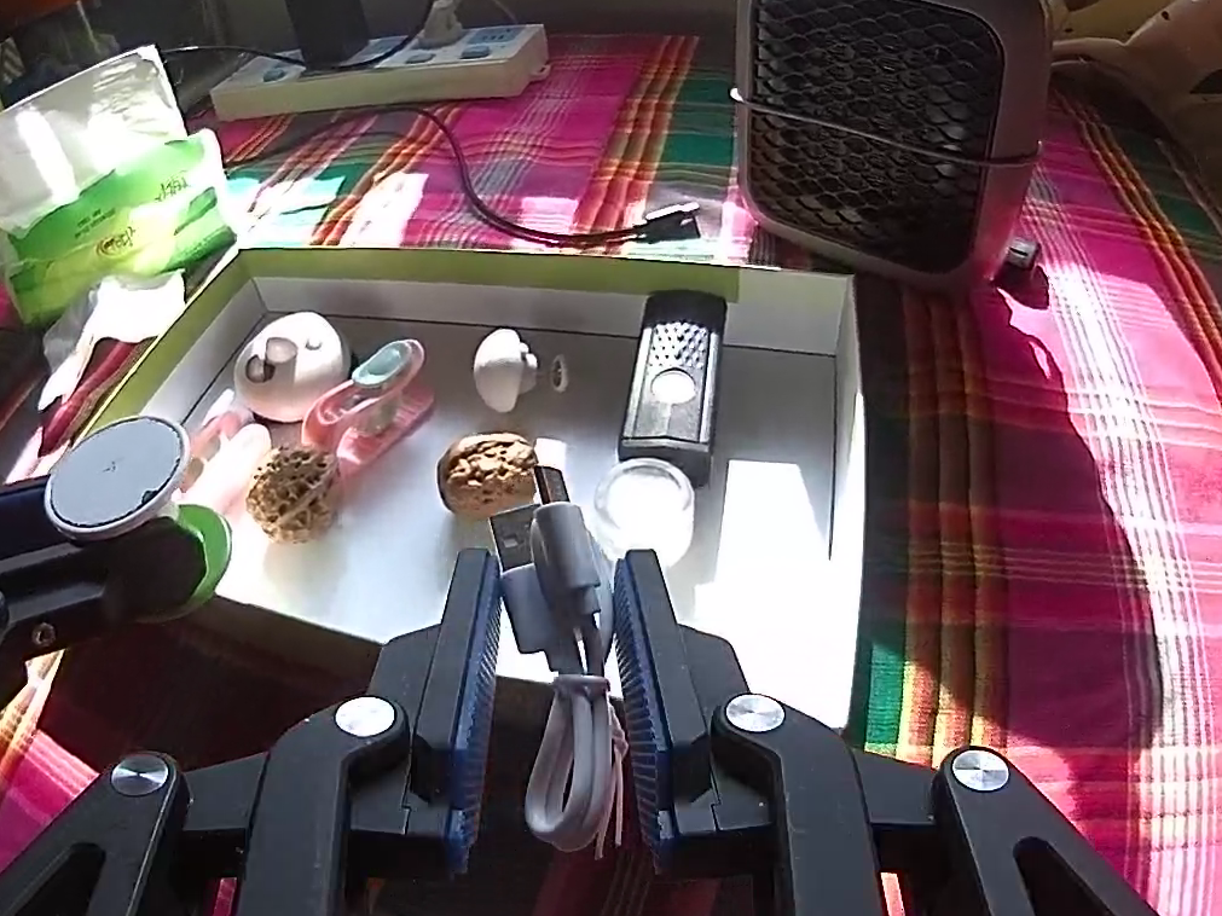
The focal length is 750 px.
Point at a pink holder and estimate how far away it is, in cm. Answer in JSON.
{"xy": [374, 396], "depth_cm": 23.8}
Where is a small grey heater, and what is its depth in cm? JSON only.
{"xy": [887, 106], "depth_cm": 22.3}
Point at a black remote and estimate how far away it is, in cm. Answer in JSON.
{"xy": [672, 388], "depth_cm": 21.7}
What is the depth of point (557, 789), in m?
0.10
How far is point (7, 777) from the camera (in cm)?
16.9
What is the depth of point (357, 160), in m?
0.41
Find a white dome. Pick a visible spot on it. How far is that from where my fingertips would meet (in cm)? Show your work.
Where the fingertips would meet: at (553, 591), depth ≈ 12.9 cm
White dome: at (289, 364), depth ≈ 25.7 cm
Ahead = object depth - fingertip depth = 25.7 - 12.9 = 12.8 cm
Right of the fingertips ≈ -9.3 cm
Down from the fingertips ≈ -4.4 cm
Distance = √(ahead² + right² + down²) = √(12.8² + (-9.3)² + (-4.4)²) = 16.4 cm
